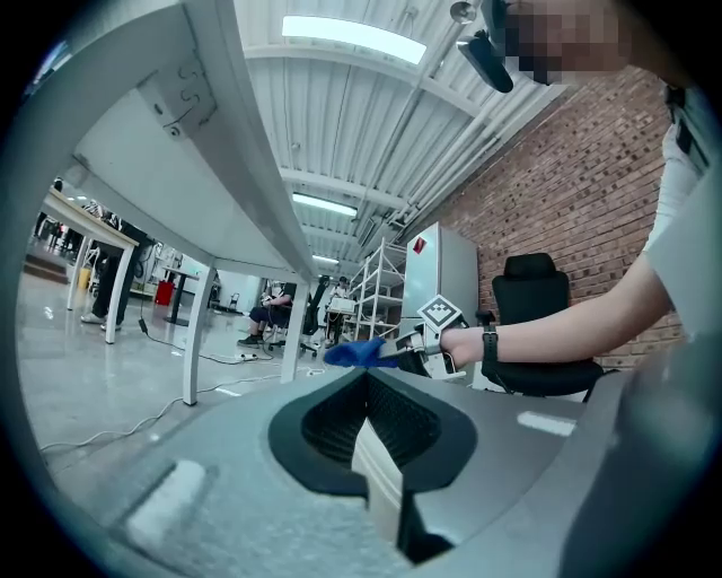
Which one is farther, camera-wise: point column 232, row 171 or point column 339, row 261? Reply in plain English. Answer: Comparing how far point column 232, row 171 and point column 339, row 261 are from the camera, the farther is point column 339, row 261.
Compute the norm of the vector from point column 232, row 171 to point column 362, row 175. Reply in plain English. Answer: Straight-line distance, point column 232, row 171 to point column 362, row 175: 9.5 ft.
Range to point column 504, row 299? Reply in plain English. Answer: Measured from the camera, point column 504, row 299 is 3.0 ft away.
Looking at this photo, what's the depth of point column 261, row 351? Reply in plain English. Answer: From where the picture was taken, point column 261, row 351 is about 5.9 ft away.
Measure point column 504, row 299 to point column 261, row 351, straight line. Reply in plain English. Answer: Point column 261, row 351 lies at a distance from point column 504, row 299 of about 7.9 ft.
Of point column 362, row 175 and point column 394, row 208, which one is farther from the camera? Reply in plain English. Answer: Of the pair point column 394, row 208 and point column 362, row 175, the one farther out is point column 394, row 208.
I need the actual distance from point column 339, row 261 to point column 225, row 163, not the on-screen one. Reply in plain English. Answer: Point column 225, row 163 lies at a distance from point column 339, row 261 of about 15.9 ft.
